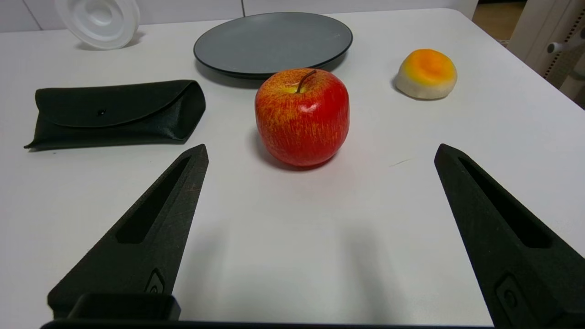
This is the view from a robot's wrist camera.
Prompt: length the black case at <114, 112> please
A rough figure will do. Spell it out.
Response: seven inches

Prompt: how wide would u say the red apple at <301, 116> is
A rough figure will do. Spell it out.
Response: three inches

Prompt: How far does the red apple at <301, 116> sit from the black case at <114, 112>? A rough figure will do. Spell it out.
Response: eight inches

Prompt: I'd like the distance from the camera to the black case at <114, 112>. A rough figure will do. Spell it out.
Response: twelve inches

